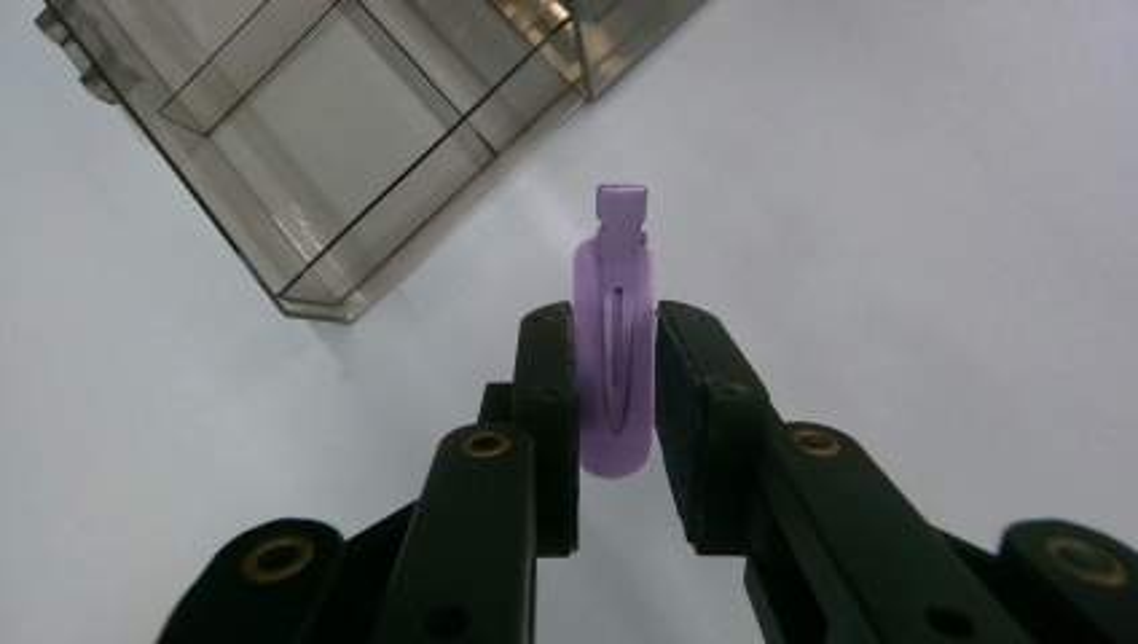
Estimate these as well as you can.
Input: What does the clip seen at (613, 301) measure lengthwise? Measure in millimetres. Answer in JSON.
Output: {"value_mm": 51}
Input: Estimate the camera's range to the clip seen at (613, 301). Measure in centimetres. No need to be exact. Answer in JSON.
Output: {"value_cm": 10}
